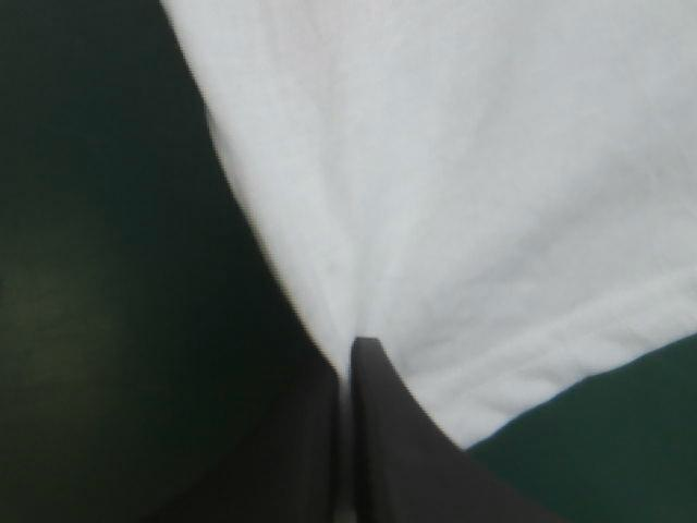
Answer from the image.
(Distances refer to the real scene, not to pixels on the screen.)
**Question:** Now find how far the point at (80,260) is from the point at (276,503).
**Answer:** I'd say 108 millimetres.

**Question:** Now find how far the point at (255,390) is from the point at (244,420).
**Answer:** I'd say 9 millimetres.

**Question:** Now find how far the point at (63,399) is from the point at (572,208).
**Answer:** I'd say 154 millimetres.

**Question:** Give me the depth of the point at (244,420).
**Answer:** It's about 151 millimetres away.

**Question:** From the camera, how far is the point at (572,208)?
**Answer:** Looks like 162 millimetres.

